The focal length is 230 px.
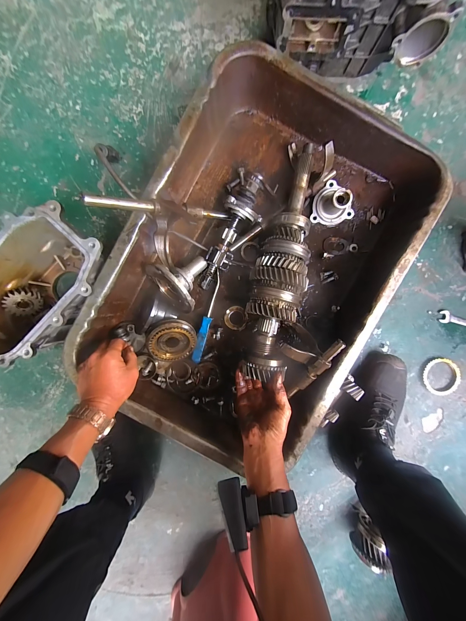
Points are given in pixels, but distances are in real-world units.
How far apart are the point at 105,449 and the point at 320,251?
56.1 centimetres

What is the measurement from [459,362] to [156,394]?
63.6cm

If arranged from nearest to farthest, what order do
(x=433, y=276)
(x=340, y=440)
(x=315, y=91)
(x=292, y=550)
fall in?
(x=292, y=550) → (x=315, y=91) → (x=340, y=440) → (x=433, y=276)

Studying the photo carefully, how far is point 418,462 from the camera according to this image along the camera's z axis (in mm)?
487

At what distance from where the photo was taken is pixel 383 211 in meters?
0.452

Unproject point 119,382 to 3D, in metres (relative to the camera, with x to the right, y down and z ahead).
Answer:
(-0.180, 0.114, 0.357)

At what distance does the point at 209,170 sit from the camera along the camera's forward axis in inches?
17.96

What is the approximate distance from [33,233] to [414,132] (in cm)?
74.3

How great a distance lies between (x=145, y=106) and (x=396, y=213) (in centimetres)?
54.0

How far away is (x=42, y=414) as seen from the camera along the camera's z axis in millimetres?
472

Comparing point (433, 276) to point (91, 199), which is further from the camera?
point (433, 276)

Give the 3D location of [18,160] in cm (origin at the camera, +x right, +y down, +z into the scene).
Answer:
(-43.2, -30.3, 45.5)

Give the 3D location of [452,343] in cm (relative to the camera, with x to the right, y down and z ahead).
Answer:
(47.2, 7.1, 48.5)

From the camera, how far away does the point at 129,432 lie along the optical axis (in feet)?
1.402

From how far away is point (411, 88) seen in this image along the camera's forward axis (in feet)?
1.507

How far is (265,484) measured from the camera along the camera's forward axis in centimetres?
31.4

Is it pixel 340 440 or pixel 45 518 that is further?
pixel 340 440

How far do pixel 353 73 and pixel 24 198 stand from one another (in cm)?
70.3

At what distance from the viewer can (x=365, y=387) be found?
45.3cm

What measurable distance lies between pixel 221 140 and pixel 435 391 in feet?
2.269

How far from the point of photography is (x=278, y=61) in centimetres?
35.7

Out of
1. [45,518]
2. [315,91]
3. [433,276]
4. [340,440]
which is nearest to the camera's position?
[45,518]

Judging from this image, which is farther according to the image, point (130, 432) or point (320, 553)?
point (320, 553)
